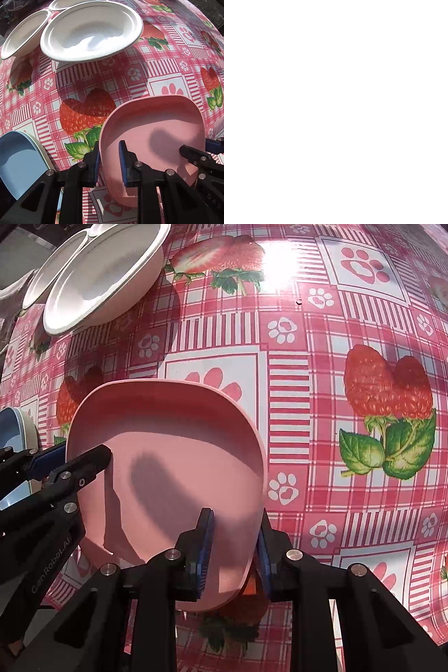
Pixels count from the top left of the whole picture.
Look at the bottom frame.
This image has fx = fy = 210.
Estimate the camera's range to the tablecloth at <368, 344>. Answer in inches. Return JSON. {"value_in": 4.6}
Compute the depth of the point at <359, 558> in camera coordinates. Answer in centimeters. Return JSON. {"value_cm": 12.4}
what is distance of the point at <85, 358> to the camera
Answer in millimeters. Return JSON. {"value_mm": 173}
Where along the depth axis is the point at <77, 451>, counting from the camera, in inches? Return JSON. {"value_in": 5.5}
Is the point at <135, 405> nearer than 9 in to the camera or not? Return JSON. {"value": true}
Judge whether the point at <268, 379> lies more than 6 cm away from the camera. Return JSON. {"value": true}
